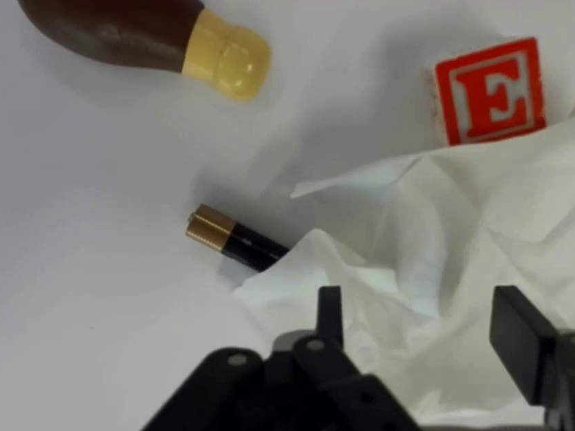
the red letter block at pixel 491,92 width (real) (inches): 1.2
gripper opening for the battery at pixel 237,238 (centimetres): 1.4
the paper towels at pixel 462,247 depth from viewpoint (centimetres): 17.0
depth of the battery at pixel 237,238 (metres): 0.194
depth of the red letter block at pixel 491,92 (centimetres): 15.0
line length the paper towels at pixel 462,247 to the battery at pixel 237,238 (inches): 3.3
